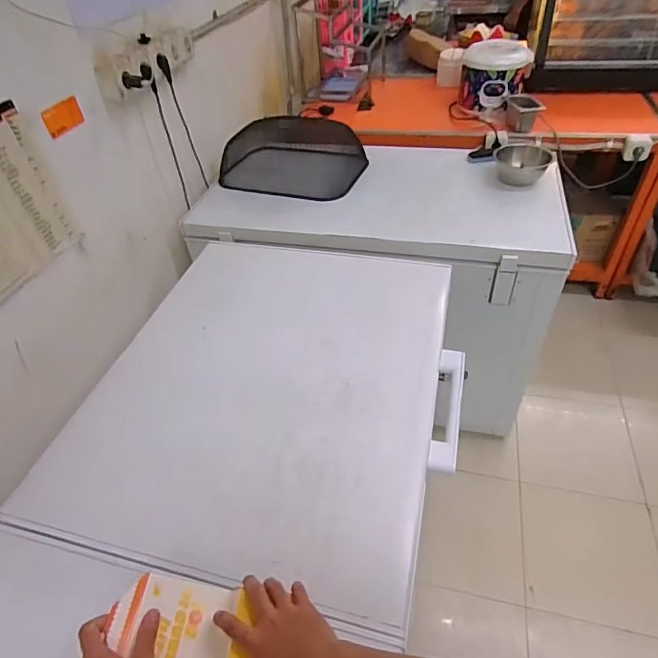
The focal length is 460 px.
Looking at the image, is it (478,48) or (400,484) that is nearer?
(400,484)

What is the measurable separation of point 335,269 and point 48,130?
2.365 feet

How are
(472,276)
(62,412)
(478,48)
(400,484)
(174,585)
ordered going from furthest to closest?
(478,48) > (472,276) > (62,412) > (400,484) > (174,585)

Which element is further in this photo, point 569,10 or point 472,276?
point 569,10

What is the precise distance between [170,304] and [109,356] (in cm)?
32.0

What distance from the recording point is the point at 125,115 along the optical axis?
1201 millimetres

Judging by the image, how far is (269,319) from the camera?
1139 mm

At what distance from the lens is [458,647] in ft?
4.625

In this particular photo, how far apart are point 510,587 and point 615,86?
2236mm

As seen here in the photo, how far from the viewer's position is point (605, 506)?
1.703 metres

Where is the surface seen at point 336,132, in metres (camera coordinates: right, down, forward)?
(0.029, -0.726, 1.690)

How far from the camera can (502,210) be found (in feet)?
4.607

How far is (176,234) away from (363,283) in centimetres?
68.6

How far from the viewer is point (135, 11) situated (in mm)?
1192

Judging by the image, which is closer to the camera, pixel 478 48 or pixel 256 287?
pixel 256 287

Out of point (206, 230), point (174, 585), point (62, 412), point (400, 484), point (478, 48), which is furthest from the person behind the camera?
point (478, 48)

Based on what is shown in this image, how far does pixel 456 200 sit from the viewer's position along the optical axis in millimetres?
1466

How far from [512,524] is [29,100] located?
1.849 m

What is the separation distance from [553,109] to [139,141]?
6.655ft

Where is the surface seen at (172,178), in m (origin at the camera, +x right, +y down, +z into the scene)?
(-0.482, -0.463, 1.414)

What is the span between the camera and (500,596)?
147.6cm

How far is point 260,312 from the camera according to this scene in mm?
1140

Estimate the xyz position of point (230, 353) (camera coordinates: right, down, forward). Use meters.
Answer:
(-0.224, 0.056, 1.036)
